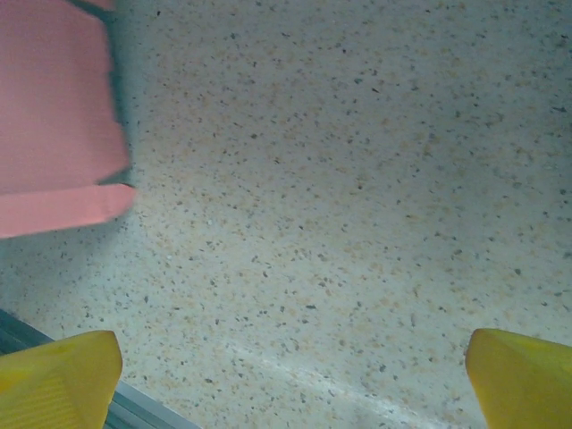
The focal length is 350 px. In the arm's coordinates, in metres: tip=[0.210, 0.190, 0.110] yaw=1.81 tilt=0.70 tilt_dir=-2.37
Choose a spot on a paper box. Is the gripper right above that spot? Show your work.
Paper box: pixel (63, 145)
Where the gripper would land: (368, 305)
Offset right in the picture: about -0.188 m
Offset up in the picture: about 0.102 m
Picture right, in the arm's axes = (cos(yaw), sin(yaw)) = (cos(1.81), sin(1.81)) = (-0.237, 0.972)
Picture up, in the arm's axes = (-sin(yaw), cos(yaw)) = (-0.972, -0.237)
Move = offset right * picture right + offset up * picture up = -0.188 * (-0.237, 0.972) + 0.102 * (-0.972, -0.237) = (-0.055, -0.207) m
Goal = tip + move = (0.210, 0.190) + (-0.055, -0.207) = (0.155, -0.017) m
Length of the move = sqrt((-0.055)^2 + (-0.207)^2) = 0.214 m
Lined up (within 0.02 m)? 0.214 >= 0.02, so no
